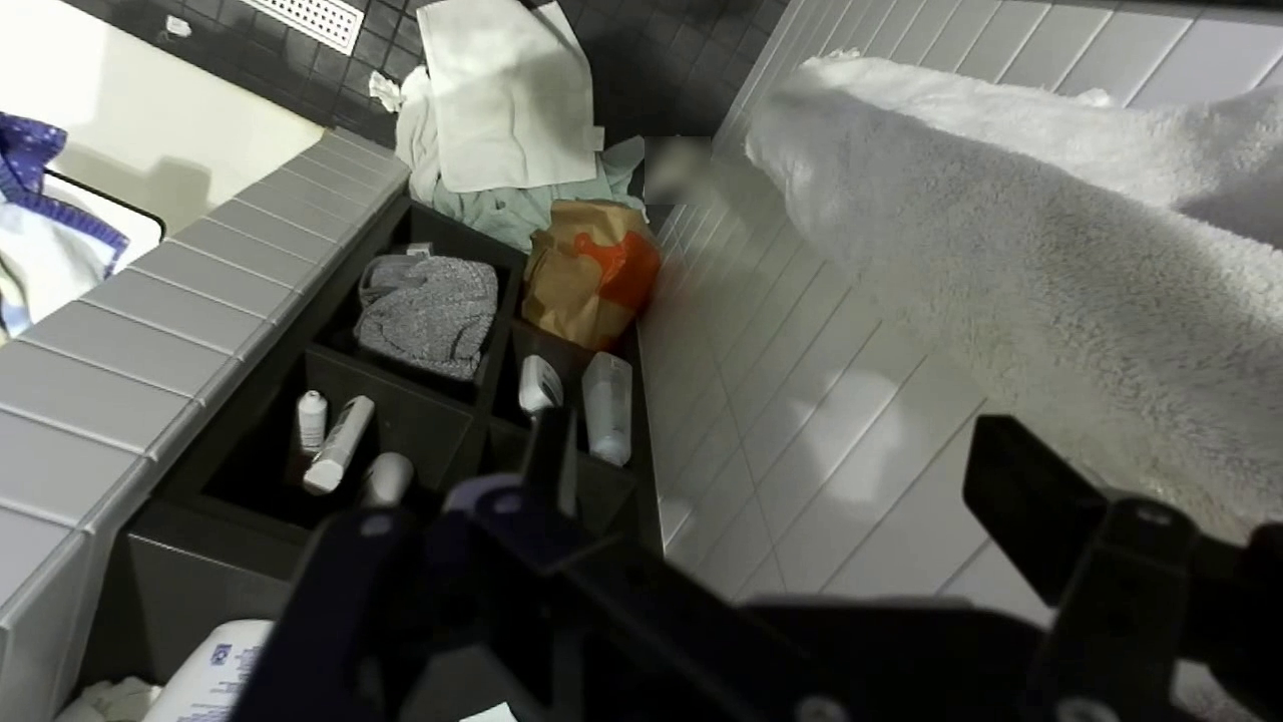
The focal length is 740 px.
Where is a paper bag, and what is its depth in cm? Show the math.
Position in the image: (594, 257)
Edge pixels: (563, 337), (614, 202)
Size in the image = √((614 - 563)² + (337 - 202)²) = 144 px
Actual size ≈ 21.5 cm
Depth = focal length × actual size / size in the image = 740 × 21.5 / 144 = 110.5 cm
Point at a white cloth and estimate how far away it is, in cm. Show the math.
Position in the image: (509, 73)
Edge pixels: (432, 101), (590, 80)
Size in the image = √((590 - 432)² + (101 - 80)²) = 159 px
Actual size ≈ 26.6 cm
Depth = focal length × actual size / size in the image = 740 × 26.6 / 159 = 123.8 cm
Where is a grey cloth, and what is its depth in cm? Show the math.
Position in the image: (429, 299)
Edge pixels: (359, 288), (489, 327)
Size in the image = √((489 - 359)² + (327 - 288)²) = 136 px
Actual size ≈ 17.0 cm
Depth = focal length × actual size / size in the image = 740 × 17.0 / 136 = 92.5 cm
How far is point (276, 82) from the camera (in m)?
1.24
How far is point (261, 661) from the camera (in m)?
0.08
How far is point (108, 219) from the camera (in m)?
0.83
